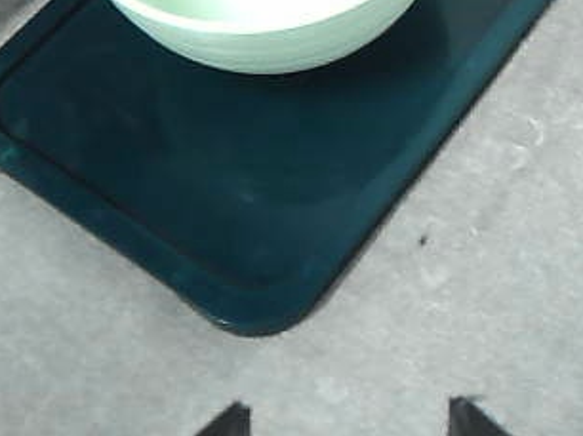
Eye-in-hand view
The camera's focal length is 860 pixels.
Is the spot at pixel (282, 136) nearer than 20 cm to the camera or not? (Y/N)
N.

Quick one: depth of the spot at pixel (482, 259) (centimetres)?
28.6 cm.

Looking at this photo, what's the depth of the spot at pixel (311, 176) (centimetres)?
30.4 cm.

